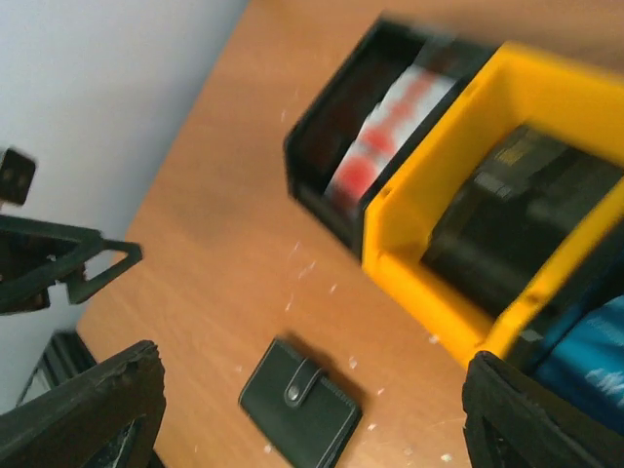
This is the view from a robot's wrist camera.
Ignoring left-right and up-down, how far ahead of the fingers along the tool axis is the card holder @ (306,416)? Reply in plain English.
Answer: It's 133 mm.
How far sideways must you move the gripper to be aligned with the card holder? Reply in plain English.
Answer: About 7 mm to the left, I think.
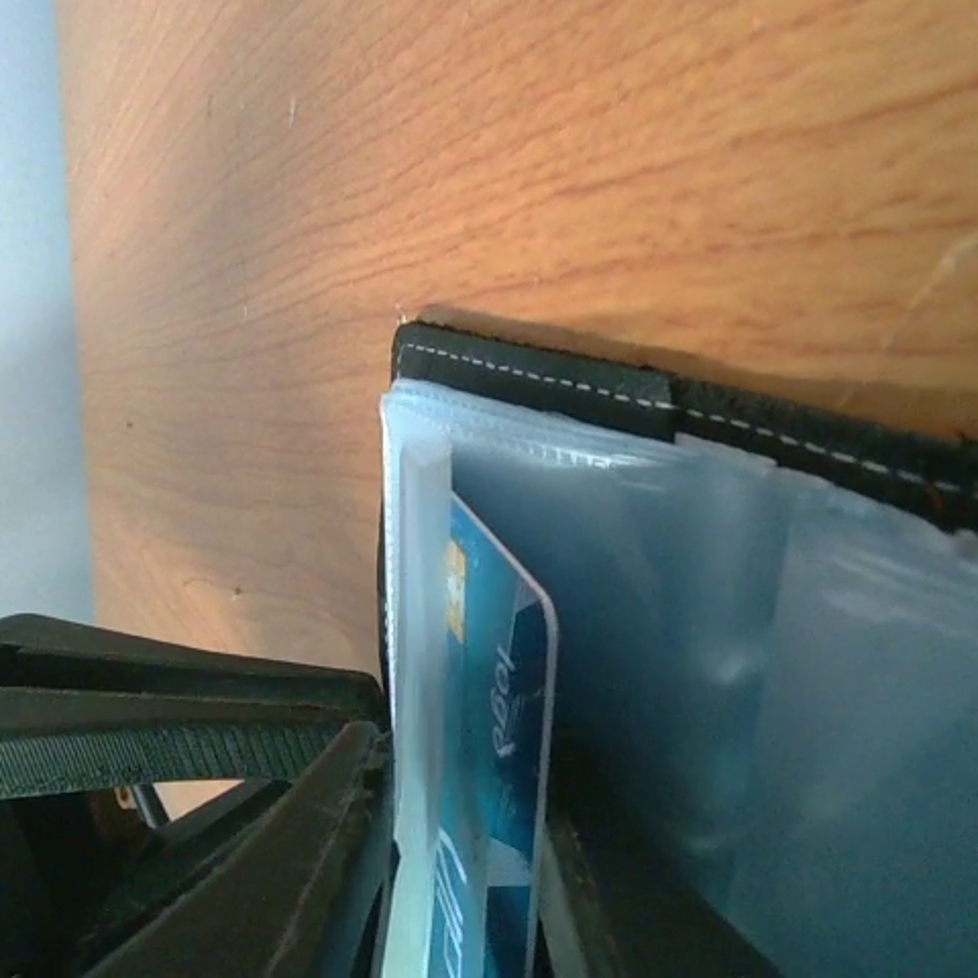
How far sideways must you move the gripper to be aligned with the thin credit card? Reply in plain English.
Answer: About 4 mm to the right, I think.
